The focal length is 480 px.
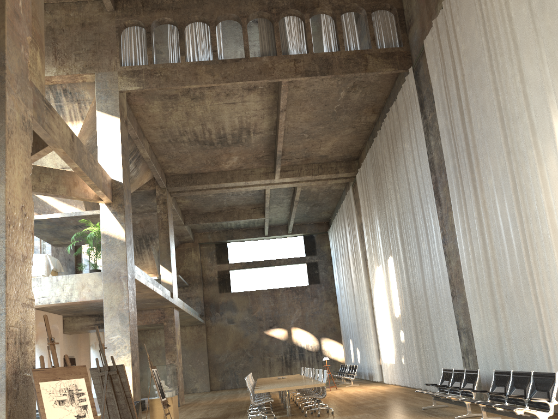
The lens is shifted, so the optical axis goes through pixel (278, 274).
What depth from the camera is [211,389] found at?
1090 inches

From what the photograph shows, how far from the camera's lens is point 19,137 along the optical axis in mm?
5459

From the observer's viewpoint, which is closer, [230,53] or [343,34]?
[343,34]

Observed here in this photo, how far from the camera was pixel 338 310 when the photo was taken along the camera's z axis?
2776 cm

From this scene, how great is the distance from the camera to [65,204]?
14.6 m

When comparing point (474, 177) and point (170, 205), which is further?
point (170, 205)

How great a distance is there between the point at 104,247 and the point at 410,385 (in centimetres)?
1021

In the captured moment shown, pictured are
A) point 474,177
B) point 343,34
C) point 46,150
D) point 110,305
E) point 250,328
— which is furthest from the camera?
point 250,328

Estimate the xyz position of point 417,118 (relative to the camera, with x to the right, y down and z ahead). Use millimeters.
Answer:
(3671, -4130, 12676)

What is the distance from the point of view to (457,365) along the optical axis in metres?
11.7

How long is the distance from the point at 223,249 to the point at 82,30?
1710cm

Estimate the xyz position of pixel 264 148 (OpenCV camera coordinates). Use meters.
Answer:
(-0.55, -4.82, 18.32)

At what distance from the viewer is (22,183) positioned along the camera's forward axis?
5422 mm

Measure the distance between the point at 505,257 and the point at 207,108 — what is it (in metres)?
10.2

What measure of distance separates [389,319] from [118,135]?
35.3ft

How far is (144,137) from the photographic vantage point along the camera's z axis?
16.3 metres

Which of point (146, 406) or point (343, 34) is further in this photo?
point (146, 406)

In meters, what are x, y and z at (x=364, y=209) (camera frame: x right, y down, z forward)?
(3.43, -2.62, 19.29)

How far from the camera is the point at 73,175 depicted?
456 inches

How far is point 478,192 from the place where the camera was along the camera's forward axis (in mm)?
9858

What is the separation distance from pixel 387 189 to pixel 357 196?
16.8 ft

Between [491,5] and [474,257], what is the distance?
474 cm

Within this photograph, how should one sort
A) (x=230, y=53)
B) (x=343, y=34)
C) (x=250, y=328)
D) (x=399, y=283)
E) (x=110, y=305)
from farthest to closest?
(x=250, y=328)
(x=230, y=53)
(x=399, y=283)
(x=343, y=34)
(x=110, y=305)
